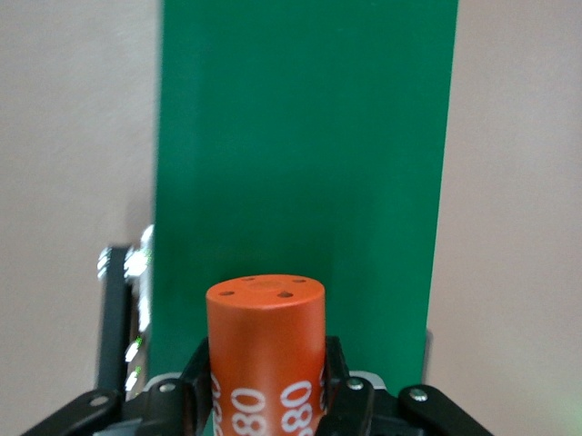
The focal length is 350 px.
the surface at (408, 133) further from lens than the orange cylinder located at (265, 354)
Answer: Yes.
